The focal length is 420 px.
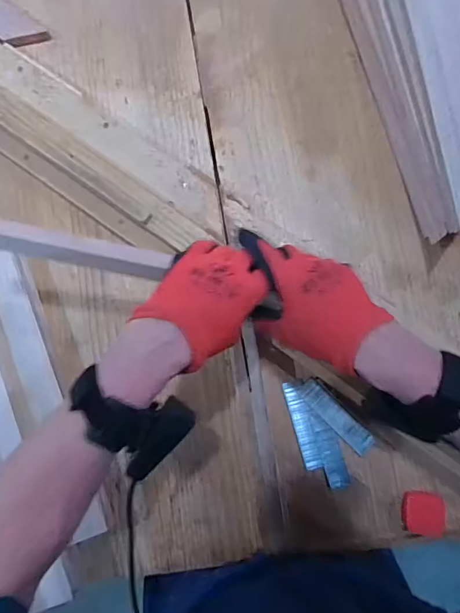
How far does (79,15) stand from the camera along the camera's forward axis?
655 mm

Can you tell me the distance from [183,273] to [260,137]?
1.098ft

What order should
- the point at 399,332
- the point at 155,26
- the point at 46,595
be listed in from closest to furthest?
1. the point at 399,332
2. the point at 46,595
3. the point at 155,26

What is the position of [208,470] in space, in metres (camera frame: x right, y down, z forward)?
(-0.028, 0.220, 0.557)

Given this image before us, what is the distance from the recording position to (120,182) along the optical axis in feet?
1.870

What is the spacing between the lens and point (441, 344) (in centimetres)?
54.9

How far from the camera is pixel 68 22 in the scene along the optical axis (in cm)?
65.3

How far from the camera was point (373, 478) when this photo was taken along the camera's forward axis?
1.762ft

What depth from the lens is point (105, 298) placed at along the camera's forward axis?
59.6cm

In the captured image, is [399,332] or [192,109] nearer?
[399,332]

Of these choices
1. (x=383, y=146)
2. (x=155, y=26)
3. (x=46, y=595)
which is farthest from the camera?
(x=155, y=26)

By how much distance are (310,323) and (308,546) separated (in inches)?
13.30

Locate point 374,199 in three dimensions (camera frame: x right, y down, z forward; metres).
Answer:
(0.200, -0.148, 0.575)

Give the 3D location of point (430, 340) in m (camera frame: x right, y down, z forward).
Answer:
(0.267, 0.045, 0.553)

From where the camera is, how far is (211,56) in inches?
24.59

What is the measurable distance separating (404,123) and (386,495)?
0.471 meters

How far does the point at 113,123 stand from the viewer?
60.5 centimetres

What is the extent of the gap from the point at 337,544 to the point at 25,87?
770 millimetres

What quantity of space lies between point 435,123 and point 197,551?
1.951 ft

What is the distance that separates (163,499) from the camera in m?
0.558

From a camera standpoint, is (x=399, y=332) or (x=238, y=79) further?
(x=238, y=79)

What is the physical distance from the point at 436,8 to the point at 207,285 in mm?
413
